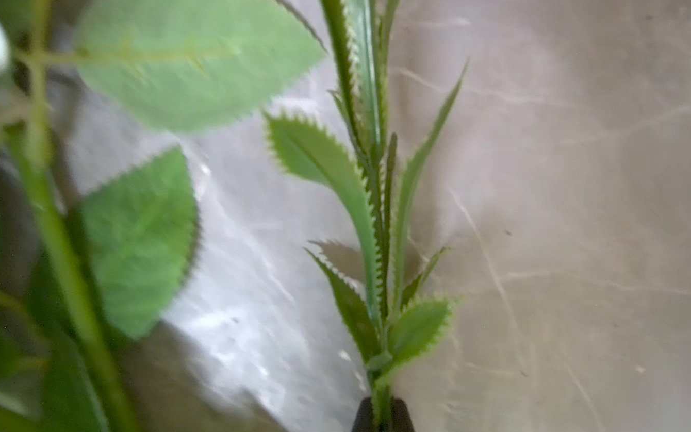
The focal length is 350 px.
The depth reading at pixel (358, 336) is 9 cm.
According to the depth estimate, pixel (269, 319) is 9 cm from the camera.
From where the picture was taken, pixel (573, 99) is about 9 cm away.
